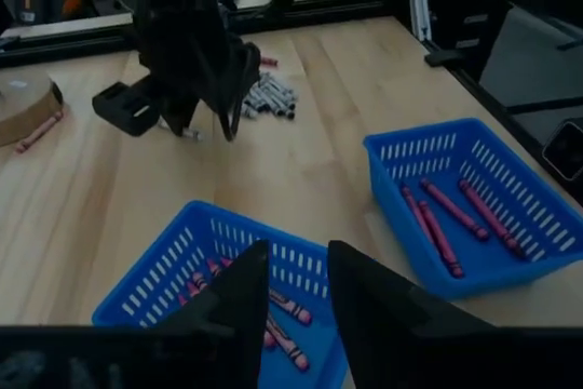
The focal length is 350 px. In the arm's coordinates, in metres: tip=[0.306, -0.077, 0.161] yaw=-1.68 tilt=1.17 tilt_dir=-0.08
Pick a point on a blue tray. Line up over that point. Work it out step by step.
Blue tray: at (446, 151)
Going straight down, the gripper lands: below the picture
Offset right in the picture ~ 0.151 m
Offset up in the picture ~ 0.210 m
Picture right, in the arm's axes = (cos(yaw), sin(yaw)) = (cos(-1.68), sin(-1.68)) = (-0.109, -0.994)
Picture up, in the arm's axes = (-sin(yaw), cos(yaw)) = (0.994, -0.109)
Move = offset right * picture right + offset up * picture up = 0.151 * (-0.109, -0.994) + 0.210 * (0.994, -0.109) = (0.192, -0.173) m
Target = tip + move = (0.306, -0.077) + (0.192, -0.173) = (0.498, -0.250) m
Distance to move = sqrt(0.192**2 + (-0.173)**2) = 0.258 m
Lined up before moving (within 0.02 m)? 0.258 >= 0.02, so no
